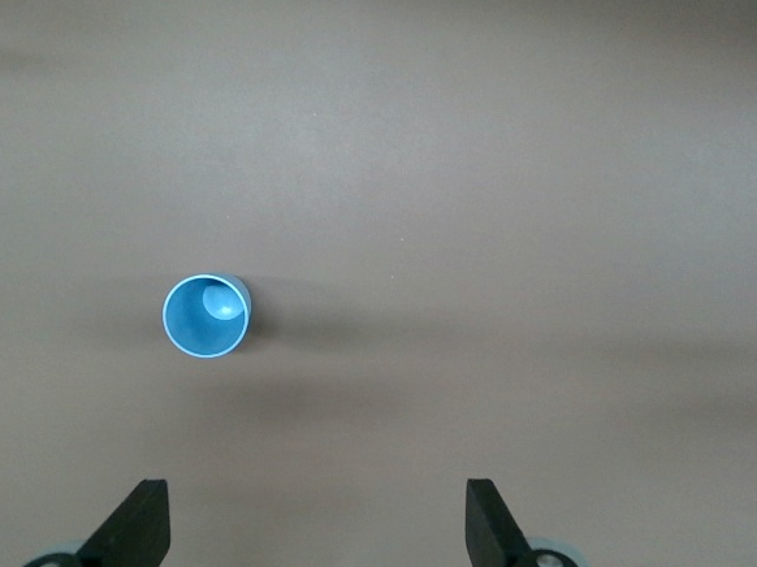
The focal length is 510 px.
> Is the target, the blue cup, left or right of where the fingers are?
Left, that's it.
> what is distance of the blue cup to the camera
(in cm)
It's 55.6 centimetres away.
> State the up/down offset of the blue cup from the gripper's pointing line in the end effector's frame. (in cm)
Offset is 1.6 centimetres up.
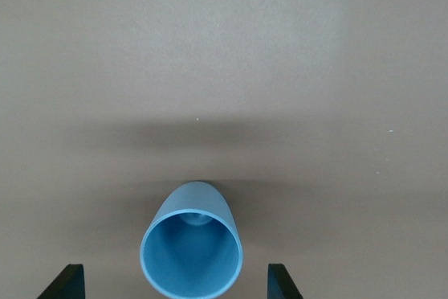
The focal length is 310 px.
> what is distance of the blue cup to the camera
(in cm)
It's 31.4 centimetres away.
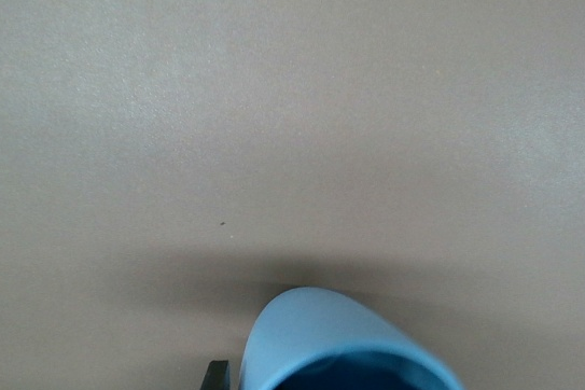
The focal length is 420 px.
> what is distance of the blue cup to the camera
(in cm)
It's 19.0 centimetres away.
